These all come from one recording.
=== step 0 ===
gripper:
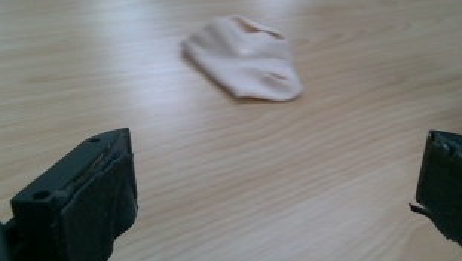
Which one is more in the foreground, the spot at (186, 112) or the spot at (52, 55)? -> spot at (186, 112)
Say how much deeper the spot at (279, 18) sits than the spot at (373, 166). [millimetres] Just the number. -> 163
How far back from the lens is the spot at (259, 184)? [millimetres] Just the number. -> 192
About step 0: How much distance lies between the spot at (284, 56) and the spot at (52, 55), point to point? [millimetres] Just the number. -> 195
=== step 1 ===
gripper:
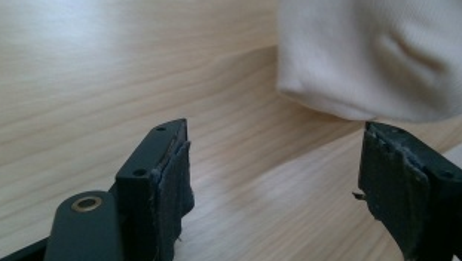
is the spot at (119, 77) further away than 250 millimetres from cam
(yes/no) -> no
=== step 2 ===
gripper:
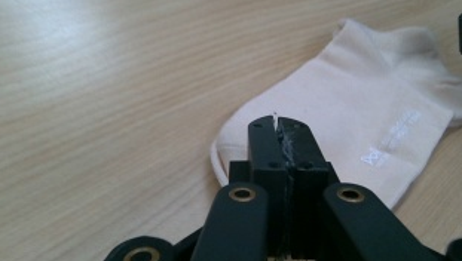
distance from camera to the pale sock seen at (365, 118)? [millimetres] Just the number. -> 171
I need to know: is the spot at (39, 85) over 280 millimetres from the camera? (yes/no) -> no
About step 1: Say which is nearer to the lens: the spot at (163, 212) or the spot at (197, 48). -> spot at (163, 212)
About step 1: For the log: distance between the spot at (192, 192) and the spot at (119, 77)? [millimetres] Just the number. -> 66
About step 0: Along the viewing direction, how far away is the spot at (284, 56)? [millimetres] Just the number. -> 291
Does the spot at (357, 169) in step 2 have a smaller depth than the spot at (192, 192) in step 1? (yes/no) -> no
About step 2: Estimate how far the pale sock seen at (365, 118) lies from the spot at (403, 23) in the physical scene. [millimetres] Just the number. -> 141
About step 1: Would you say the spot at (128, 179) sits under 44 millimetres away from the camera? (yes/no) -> no
